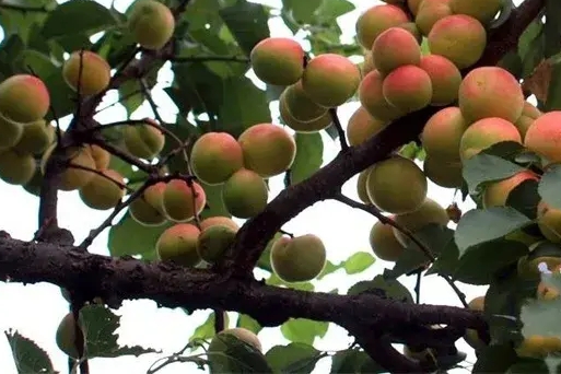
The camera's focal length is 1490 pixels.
How wide is the ripe apricot seen at 487,92, so I know how far to open the claw?
a: 4.5 cm
b: 9.4 cm

a

Tell me how far into the scene the red-blushed apricot seen at 559,139 sits, measured from the camera.
a: 94.4 cm
b: 192.9 cm
c: 46.2 cm

a

How far is the green leaf seen at 487,225 from me, looking through this camera?
a: 128.9 cm
b: 59.9 cm
c: 87.9 cm
d: 40.9 cm

c

